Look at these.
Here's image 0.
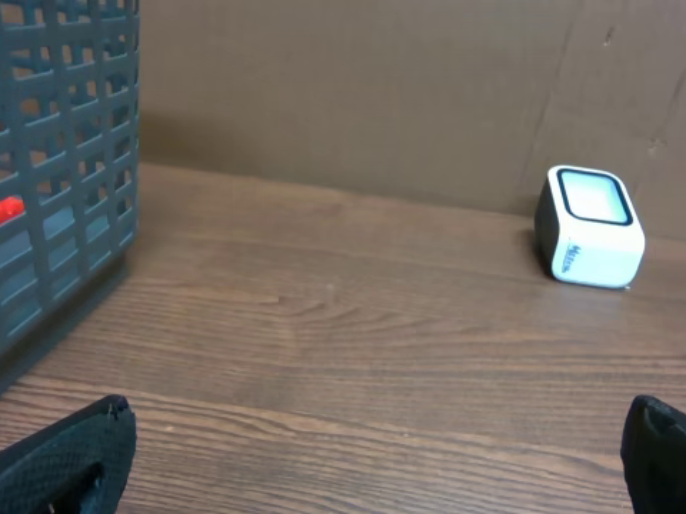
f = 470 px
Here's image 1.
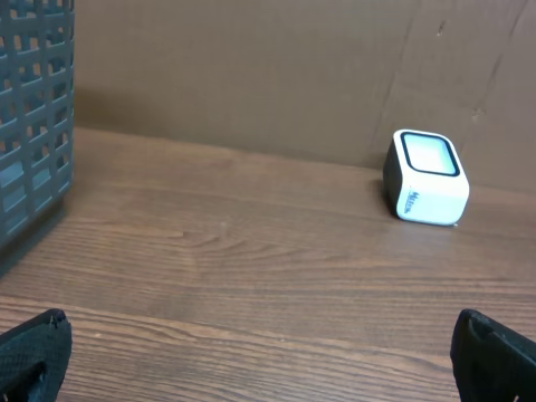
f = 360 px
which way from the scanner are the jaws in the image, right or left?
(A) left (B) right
(A) left

